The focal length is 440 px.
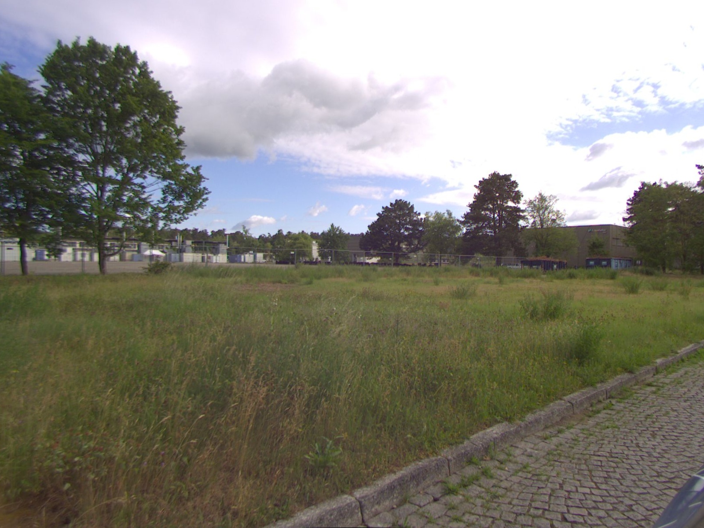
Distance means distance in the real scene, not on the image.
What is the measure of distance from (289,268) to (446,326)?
21.8m

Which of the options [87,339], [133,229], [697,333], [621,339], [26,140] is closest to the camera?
[87,339]

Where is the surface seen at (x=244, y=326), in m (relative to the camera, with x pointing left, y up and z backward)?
(1.59, -0.89, -6.51)

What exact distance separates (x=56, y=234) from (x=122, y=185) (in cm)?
384

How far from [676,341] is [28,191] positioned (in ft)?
75.5

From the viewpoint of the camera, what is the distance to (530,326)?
7.44 meters

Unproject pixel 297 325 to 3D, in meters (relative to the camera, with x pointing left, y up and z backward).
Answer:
(0.81, -0.88, -6.51)

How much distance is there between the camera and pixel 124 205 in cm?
2006

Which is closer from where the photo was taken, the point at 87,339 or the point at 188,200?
the point at 87,339

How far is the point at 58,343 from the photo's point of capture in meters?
5.64

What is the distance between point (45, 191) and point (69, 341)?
16.6 m

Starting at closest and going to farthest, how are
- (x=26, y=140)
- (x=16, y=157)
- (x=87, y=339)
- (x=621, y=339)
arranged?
(x=87, y=339)
(x=621, y=339)
(x=16, y=157)
(x=26, y=140)

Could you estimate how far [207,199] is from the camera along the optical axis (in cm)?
2420

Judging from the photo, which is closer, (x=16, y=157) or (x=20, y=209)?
(x=16, y=157)

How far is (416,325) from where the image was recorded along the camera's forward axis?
751 cm

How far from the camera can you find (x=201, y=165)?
2523 cm

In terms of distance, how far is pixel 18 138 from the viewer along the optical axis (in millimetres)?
19855

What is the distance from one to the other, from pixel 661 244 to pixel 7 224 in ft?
180

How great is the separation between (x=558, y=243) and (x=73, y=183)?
253 ft

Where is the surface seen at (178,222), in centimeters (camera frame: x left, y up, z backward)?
(1025, 234, -2591)

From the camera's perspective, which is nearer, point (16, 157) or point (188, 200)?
point (16, 157)

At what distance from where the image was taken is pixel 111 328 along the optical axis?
6751mm

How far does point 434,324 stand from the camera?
7633 mm
